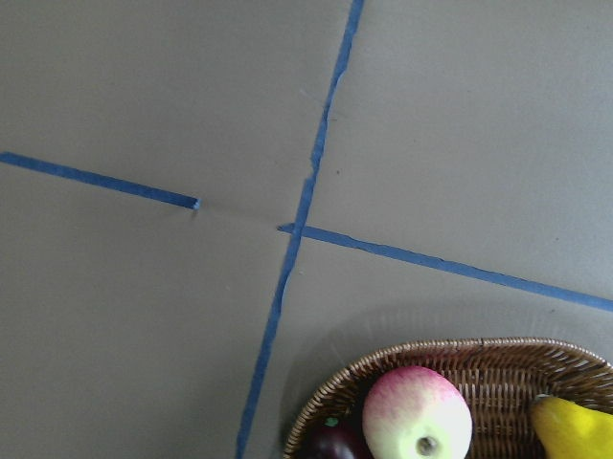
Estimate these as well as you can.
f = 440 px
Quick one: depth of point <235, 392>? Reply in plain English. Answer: It's 0.35 m away.
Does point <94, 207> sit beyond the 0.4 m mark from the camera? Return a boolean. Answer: false
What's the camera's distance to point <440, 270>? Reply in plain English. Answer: The camera is 0.34 m from point <440, 270>.
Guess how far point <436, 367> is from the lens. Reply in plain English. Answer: 0.32 m from the camera.
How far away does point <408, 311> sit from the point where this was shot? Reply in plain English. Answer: Roughly 0.34 m.
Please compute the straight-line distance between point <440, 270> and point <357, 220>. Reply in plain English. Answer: Approximately 0.07 m.
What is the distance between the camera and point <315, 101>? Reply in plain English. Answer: Point <315, 101> sits about 0.33 m away.
